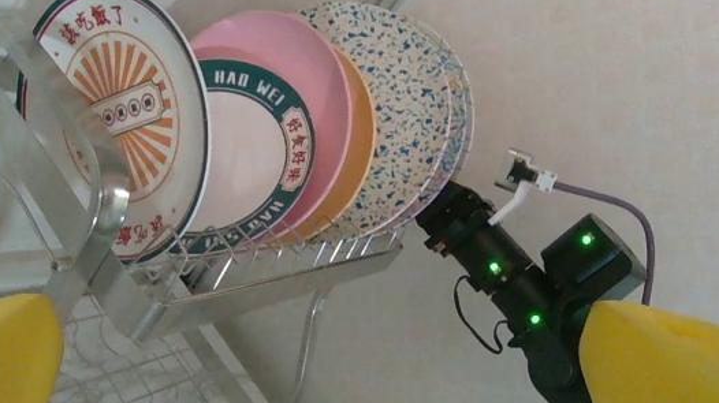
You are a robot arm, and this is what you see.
Operator: The orange-centred plate at (364,135): nearer than 25 centimeters to the end effector's fingertips?
Robot: no
Operator: Gripper needs to go left or right to reach the speckled plate at (401,66)?
Robot: right
Operator: How far forward along the tool axis does the speckled plate at (401,66) sit relative to the gripper's fingertips?
Robot: around 42.6 centimeters
Operator: What is the projected distance from the fingertips to the pink plate at (279,43) along the approach direction?
Robot: around 37.4 centimeters
Operator: how far sideways is the pink plate at (279,43) from the tool tip
Robot: left by 3.8 centimeters
